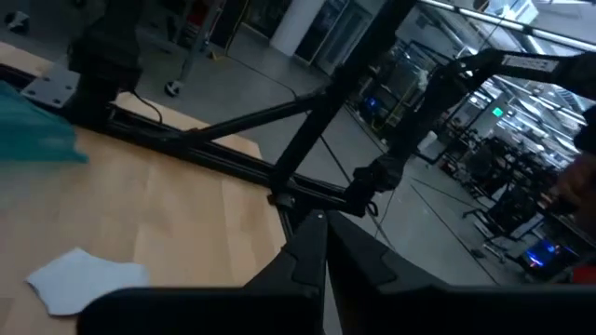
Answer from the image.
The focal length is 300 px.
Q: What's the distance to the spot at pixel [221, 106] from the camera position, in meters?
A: 2.898
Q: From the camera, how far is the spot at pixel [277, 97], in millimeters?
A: 4199
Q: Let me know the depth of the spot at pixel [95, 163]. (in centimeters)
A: 43.6
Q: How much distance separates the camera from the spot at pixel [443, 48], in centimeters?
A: 469.4
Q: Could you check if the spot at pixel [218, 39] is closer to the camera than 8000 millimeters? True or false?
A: True.
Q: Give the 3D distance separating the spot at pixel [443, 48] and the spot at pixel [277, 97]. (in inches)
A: 108.5
